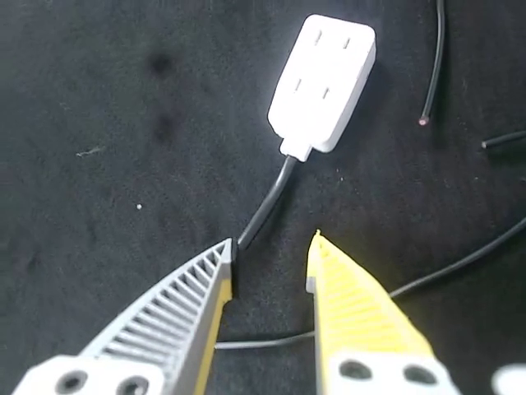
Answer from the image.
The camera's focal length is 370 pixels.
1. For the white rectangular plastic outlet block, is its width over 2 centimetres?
Yep.
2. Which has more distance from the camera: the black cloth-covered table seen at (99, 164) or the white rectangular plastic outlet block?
The black cloth-covered table.
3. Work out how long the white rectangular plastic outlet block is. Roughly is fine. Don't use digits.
Six centimetres.
